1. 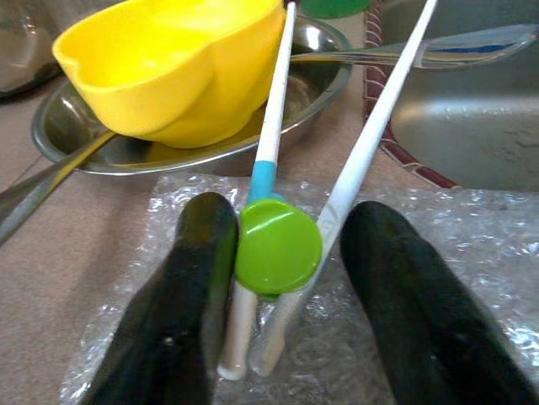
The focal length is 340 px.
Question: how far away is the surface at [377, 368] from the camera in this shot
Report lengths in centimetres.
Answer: ~8.3 cm.

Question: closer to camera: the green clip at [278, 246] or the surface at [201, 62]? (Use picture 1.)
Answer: The green clip at [278, 246].

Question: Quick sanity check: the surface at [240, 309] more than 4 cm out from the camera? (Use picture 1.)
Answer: Yes.

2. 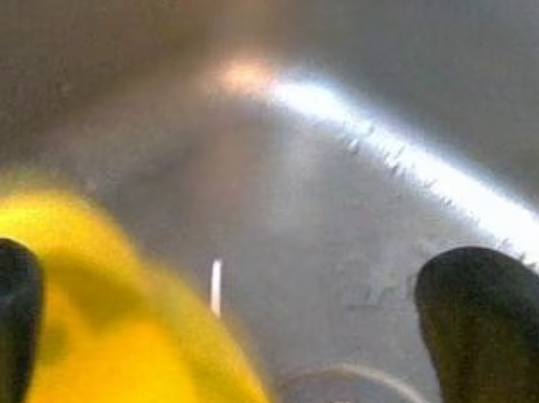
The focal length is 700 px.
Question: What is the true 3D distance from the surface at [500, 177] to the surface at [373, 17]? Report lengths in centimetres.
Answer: ~9.0 cm.

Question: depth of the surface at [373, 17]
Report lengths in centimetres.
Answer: ~31.6 cm.

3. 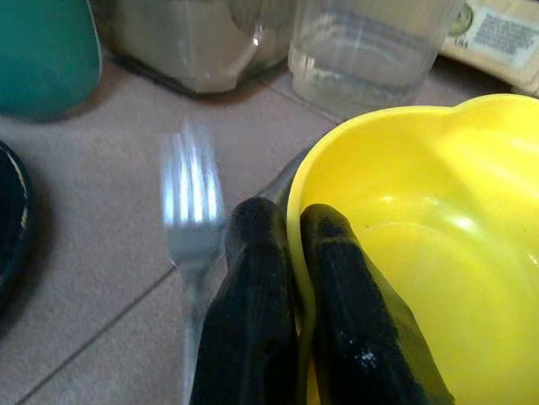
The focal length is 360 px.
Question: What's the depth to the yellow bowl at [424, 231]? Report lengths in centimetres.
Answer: ~14.9 cm.

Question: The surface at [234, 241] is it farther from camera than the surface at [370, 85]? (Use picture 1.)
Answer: No.

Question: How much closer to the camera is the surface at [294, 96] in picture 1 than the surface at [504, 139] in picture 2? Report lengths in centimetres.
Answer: 12.4 cm.

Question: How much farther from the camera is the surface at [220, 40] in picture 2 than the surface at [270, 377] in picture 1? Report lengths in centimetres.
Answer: 24.3 cm.

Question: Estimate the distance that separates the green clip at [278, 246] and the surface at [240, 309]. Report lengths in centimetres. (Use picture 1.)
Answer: ~1.9 cm.

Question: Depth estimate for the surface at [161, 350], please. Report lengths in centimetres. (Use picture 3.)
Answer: ~12.8 cm.

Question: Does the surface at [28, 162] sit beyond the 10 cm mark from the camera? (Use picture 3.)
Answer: Yes.

